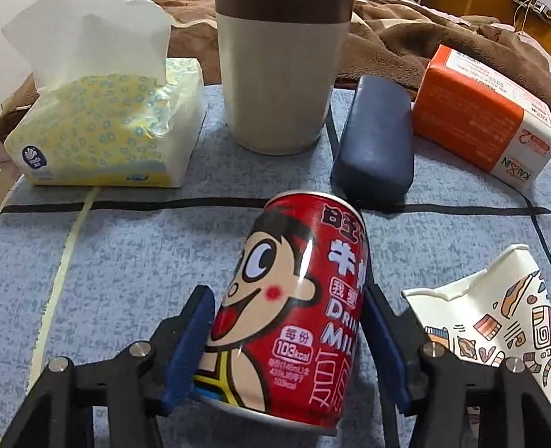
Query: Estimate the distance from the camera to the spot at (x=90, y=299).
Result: 5.0 in
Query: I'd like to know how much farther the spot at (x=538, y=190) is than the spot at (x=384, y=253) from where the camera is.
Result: 1.9 in
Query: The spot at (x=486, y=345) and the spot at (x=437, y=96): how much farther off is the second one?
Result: 3.5 in
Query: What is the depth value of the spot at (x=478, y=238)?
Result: 6.4 in
